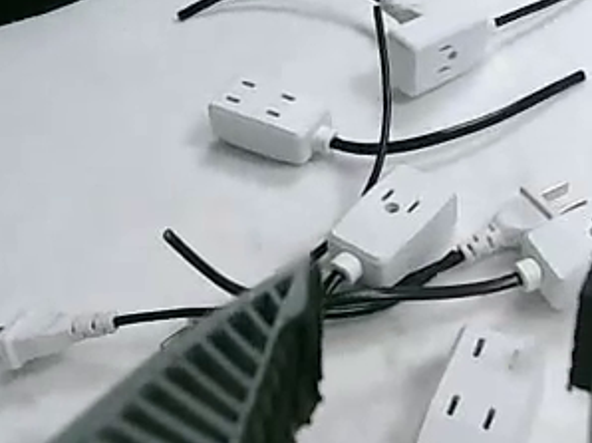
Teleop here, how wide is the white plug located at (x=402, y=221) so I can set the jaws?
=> about 1.3 in
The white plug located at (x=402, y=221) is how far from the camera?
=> about 13.1 in
